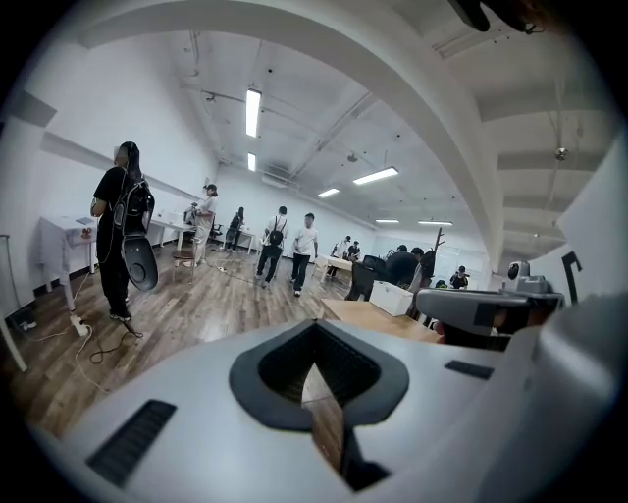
If you measured from the camera, how much farther would the spot at pixel x=301, y=152 be than the spot at pixel x=422, y=260? Tell me briefly.
Close to 2.27 m.

How far is the spot at pixel x=425, y=242 from me, looking through this camera? Tell me briefly.
It's about 4.94 m away.

Which has the larger distance to the camera, the spot at pixel x=303, y=140 or the spot at pixel x=227, y=302? Tell me briefly.
That's the spot at pixel x=303, y=140.

How far is the spot at pixel x=422, y=260 away from the spot at pixel x=425, y=242? Tell me briefly.
The distance is about 4.77 m.

